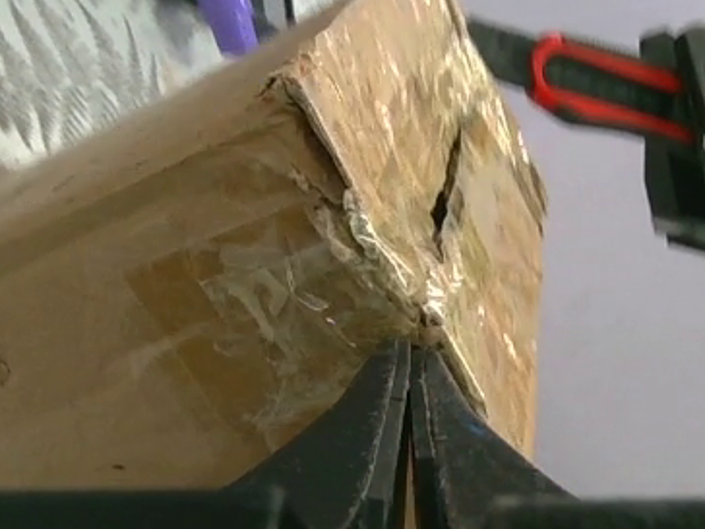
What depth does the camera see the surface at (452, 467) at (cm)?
Depth: 8.5 cm.
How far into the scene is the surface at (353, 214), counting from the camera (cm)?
Roughly 14.0 cm.
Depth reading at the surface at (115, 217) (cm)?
15.2 cm from the camera.
